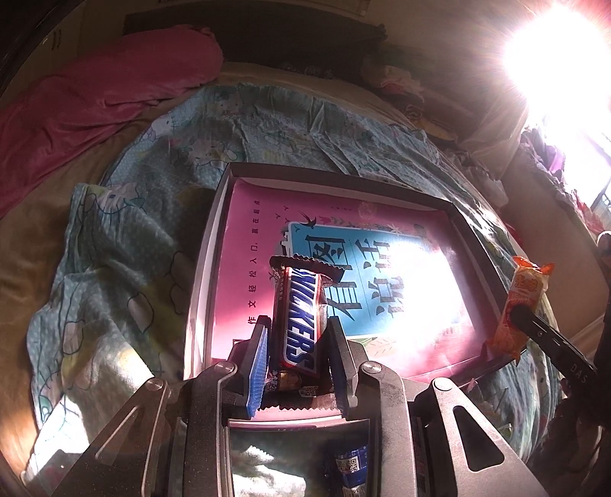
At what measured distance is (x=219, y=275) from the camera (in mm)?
168

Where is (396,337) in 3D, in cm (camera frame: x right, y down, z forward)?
(7.6, 5.9, 16.8)

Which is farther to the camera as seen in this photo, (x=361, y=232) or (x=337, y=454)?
(x=361, y=232)

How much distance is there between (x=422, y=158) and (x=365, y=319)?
0.499 metres

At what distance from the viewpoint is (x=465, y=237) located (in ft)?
0.850

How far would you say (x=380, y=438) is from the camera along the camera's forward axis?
0.155 ft

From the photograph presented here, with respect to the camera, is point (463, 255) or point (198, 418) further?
point (463, 255)

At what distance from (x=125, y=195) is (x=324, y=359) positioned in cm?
24.8

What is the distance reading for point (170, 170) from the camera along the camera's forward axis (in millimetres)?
238

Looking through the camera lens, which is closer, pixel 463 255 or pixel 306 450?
pixel 306 450

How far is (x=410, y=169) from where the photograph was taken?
0.418m

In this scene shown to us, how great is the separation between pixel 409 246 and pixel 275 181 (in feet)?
0.534

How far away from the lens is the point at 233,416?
0.065 m

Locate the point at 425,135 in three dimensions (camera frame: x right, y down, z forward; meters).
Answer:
(0.385, -0.390, 0.578)

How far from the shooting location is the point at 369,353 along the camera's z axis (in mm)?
157

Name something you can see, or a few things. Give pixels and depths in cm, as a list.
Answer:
- shallow box [213, 245]: 17.6 cm
- bed quilt [126, 237]: 15.4 cm

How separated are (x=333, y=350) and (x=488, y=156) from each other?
1.843 m

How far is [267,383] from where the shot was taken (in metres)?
0.099
